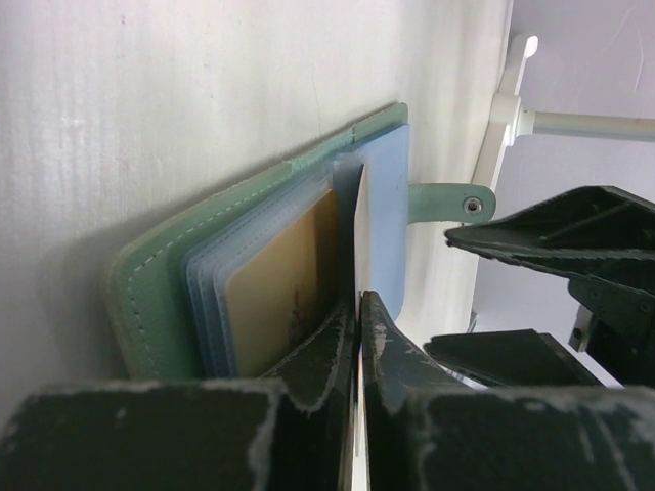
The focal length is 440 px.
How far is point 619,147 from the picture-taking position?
1.787 ft

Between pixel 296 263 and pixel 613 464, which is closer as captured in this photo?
pixel 613 464

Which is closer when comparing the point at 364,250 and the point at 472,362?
the point at 364,250

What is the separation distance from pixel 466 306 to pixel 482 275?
141mm

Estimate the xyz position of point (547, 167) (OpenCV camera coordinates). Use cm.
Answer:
(30.5, -10.9, 59.0)

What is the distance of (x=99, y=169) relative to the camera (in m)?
0.071

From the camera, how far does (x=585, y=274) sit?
0.162 m

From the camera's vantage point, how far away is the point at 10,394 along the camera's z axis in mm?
64

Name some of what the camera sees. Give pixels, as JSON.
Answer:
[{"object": "thin pale credit card", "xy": [360, 226]}]

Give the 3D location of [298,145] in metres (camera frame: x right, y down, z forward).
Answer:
(-0.008, -0.027, 0.123)

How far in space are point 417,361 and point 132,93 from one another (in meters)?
0.069

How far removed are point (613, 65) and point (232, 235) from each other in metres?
0.631

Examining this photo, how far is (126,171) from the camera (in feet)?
0.246

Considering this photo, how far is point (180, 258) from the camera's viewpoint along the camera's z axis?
0.258 feet

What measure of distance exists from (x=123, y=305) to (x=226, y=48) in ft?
0.180

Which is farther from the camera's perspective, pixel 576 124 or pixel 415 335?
pixel 576 124

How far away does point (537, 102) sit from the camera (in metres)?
0.581

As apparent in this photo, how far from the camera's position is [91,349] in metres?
0.074
